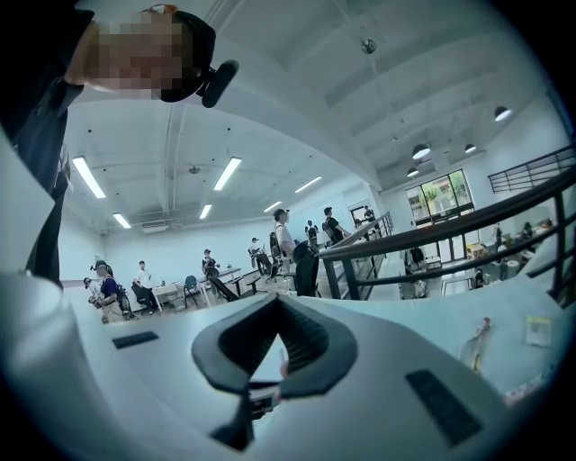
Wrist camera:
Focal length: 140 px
How far back from the spot at (392, 290) is the spot at (208, 168) along the optical axis in meters? Return JSON.
=> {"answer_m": 1.75}
Which object, the spot at (292, 168) or the spot at (166, 176), has more distance to the camera? Return JSON.
=> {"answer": "spot at (292, 168)"}
Tell me how far into the scene the spot at (374, 148) sits, measured from the camera. I need it in meters. Return JSON.
=> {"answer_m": 3.76}
the depth at the spot at (187, 208) in meters? Return JSON.
=> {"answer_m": 4.76}
Estimate the real-world distance between the spot at (208, 168) and the spot at (166, 176). I need it in meters. Return JSON.
=> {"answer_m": 1.08}
